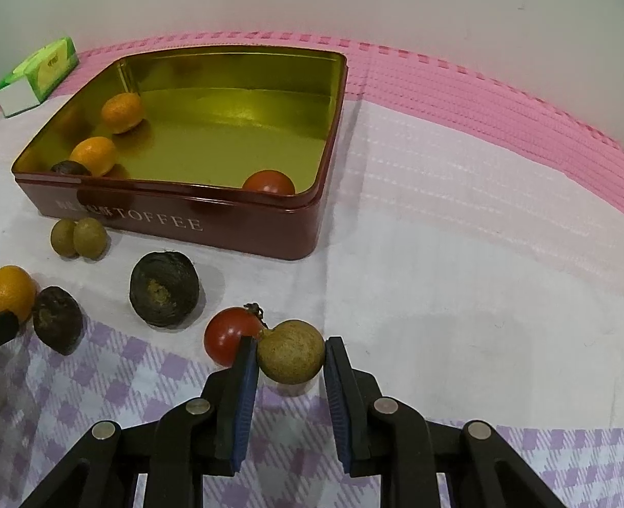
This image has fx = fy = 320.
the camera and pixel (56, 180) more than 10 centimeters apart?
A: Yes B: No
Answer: A: Yes
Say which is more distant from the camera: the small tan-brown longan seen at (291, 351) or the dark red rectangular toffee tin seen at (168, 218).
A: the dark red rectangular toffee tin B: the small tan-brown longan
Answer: A: the dark red rectangular toffee tin
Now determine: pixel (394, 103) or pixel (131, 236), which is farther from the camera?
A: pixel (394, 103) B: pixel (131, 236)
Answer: A: pixel (394, 103)
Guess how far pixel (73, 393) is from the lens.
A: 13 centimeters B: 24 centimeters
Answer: A: 13 centimeters
